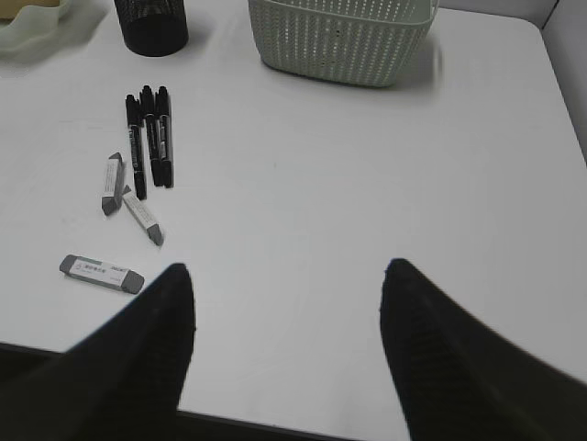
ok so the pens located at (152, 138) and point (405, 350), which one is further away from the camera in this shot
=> The pens located at (152, 138).
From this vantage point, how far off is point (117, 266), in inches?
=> 13.9in.
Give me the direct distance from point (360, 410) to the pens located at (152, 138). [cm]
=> 30.5cm.
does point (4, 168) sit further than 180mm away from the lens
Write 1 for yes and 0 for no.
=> 1
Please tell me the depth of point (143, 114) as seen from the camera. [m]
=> 0.464m.
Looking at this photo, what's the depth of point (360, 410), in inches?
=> 12.4in.
